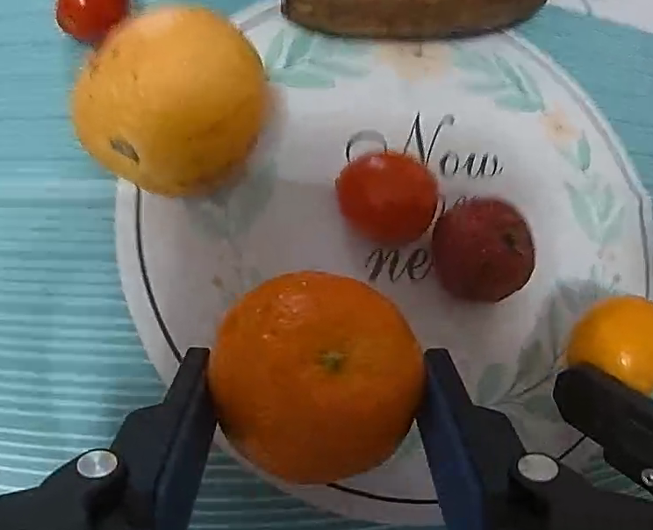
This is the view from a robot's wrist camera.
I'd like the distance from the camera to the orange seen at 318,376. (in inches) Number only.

3.9

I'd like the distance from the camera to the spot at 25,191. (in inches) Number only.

5.9

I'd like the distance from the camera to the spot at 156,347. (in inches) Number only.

5.7

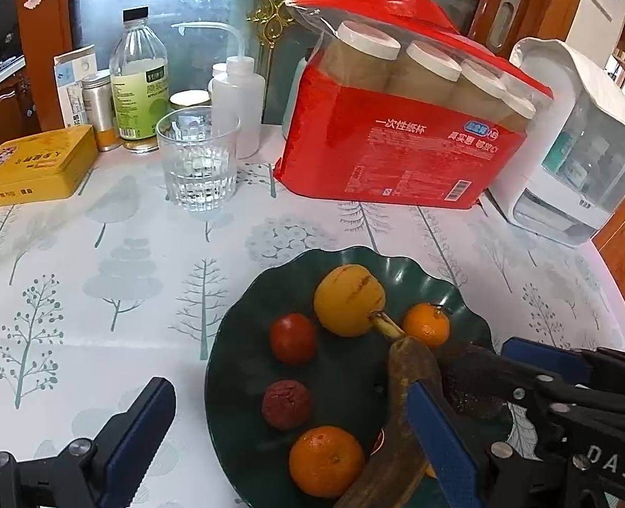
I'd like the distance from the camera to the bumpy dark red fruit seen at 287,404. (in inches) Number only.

7.0

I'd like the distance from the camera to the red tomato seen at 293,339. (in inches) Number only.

8.2

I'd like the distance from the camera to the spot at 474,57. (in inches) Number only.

9.6

